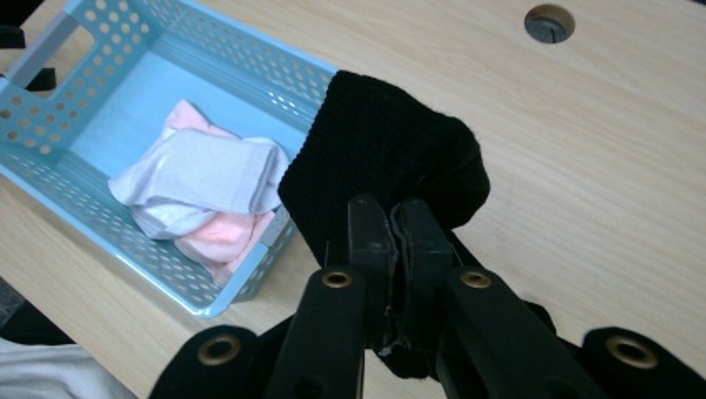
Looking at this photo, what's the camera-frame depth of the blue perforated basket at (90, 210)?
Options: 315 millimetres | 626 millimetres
315 millimetres
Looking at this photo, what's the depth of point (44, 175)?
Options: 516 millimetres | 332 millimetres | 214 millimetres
332 millimetres
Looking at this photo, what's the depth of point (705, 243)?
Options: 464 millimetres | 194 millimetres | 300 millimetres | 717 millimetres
300 millimetres
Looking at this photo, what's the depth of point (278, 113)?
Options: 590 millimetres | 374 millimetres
374 millimetres
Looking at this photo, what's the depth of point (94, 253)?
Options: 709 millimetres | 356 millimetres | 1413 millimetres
356 millimetres
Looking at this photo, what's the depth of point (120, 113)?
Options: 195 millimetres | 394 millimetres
394 millimetres
